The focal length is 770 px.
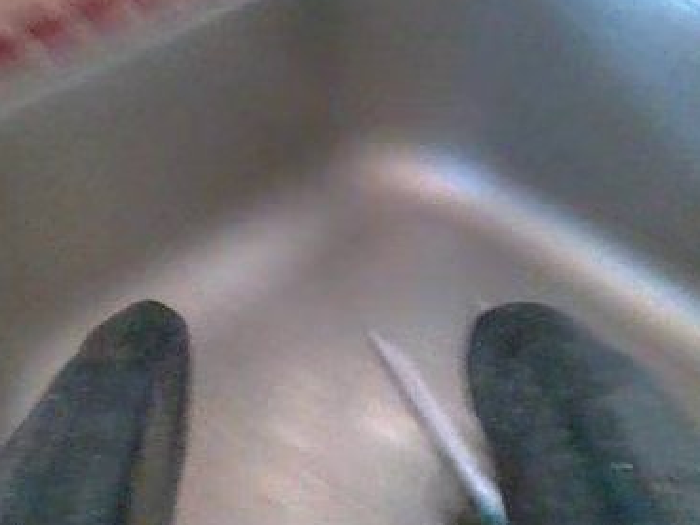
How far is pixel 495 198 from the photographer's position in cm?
40.1

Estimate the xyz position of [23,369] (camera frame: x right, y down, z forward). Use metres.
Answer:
(-0.134, 0.044, 0.300)

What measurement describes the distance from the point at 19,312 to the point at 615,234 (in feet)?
0.887

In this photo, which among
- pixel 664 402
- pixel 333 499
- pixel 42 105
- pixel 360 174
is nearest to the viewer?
pixel 664 402

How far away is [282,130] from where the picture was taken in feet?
1.189

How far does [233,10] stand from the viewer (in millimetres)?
303

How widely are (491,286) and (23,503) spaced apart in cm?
34.5

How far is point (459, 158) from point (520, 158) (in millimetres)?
31

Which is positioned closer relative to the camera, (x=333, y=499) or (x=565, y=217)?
(x=333, y=499)

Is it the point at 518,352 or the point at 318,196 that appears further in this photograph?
the point at 318,196

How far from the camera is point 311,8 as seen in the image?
13.14 inches

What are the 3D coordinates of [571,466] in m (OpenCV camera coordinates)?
(0.019, 0.018, 0.070)

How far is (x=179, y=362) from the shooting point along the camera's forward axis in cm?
8.9

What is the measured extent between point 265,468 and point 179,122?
0.149m

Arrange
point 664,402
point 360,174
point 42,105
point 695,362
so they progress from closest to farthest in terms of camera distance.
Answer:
point 664,402 < point 42,105 < point 695,362 < point 360,174

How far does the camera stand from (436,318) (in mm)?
376

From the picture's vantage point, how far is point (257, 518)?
0.303m

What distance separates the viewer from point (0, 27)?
245 mm

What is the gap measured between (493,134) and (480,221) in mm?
45

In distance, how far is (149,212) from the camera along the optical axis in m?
0.323

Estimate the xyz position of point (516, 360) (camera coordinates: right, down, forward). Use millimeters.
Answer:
(18, 11, 85)

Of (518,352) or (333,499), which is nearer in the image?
(518,352)

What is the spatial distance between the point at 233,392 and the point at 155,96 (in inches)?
5.26
